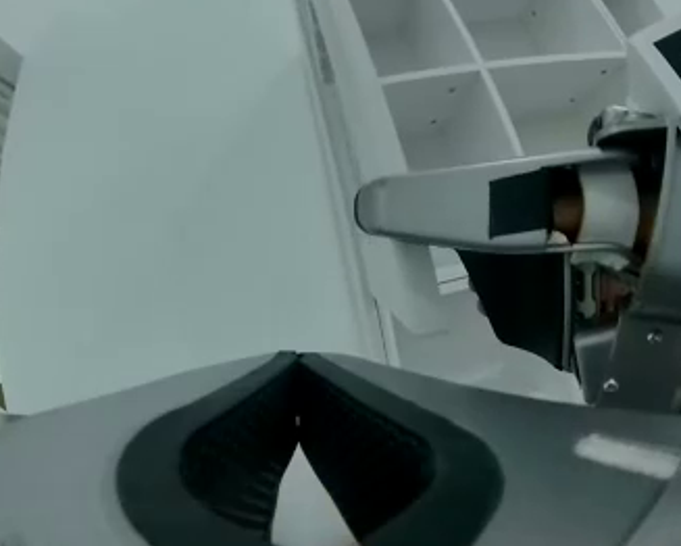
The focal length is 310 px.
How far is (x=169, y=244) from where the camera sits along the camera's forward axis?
682mm

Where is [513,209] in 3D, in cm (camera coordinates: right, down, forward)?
(5.7, -1.9, 9.7)

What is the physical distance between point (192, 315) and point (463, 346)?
598 mm

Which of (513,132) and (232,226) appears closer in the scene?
(513,132)

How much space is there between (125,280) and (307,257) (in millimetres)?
462

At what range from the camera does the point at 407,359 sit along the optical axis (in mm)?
676

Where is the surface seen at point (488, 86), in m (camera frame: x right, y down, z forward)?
(0.257, -0.294, 0.447)

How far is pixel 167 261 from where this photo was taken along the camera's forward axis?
2.238 ft

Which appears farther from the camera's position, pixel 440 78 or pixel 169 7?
pixel 169 7

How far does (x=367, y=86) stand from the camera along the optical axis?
5.74 inches

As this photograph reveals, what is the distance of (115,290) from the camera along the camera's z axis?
681 millimetres

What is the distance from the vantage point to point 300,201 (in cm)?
68.2

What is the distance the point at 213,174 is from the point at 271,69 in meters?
0.319

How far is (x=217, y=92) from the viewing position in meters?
0.683

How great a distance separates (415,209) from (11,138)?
1.378 metres

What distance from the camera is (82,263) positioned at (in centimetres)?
68.2

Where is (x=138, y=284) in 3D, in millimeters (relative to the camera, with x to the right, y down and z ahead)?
(-488, 46, 682)

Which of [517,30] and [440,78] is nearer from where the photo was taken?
[440,78]

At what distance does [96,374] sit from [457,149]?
3.400 feet

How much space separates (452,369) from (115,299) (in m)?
0.805

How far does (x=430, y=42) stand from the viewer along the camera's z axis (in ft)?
1.887
